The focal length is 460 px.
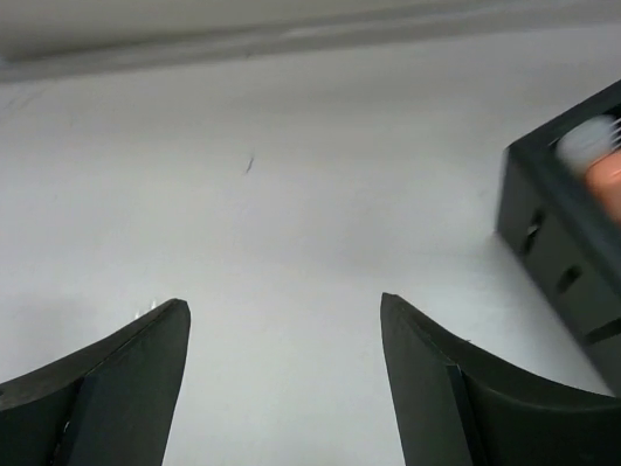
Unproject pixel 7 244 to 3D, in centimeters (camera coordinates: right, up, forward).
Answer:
(-33.3, -1.3, 49.7)

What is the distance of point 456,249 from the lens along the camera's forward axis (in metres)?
0.34

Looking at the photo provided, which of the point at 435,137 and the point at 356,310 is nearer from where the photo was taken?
the point at 356,310

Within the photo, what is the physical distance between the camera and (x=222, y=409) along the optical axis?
361mm

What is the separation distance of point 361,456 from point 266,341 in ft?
0.37

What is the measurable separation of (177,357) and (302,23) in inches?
16.72

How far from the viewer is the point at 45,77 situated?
1.882ft

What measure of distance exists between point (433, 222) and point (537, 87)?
13.5 centimetres

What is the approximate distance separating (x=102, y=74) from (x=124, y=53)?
3.7cm

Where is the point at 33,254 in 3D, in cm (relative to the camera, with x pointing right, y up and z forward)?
(-29.4, -2.2, 48.0)

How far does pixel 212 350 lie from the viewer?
38.0cm

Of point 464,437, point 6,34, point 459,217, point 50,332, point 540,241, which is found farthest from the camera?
point 6,34

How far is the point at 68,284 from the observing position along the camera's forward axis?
452 mm

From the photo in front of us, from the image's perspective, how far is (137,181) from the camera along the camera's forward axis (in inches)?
18.32

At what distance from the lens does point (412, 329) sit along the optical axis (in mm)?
111

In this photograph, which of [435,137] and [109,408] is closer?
[109,408]

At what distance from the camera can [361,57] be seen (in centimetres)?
42.7
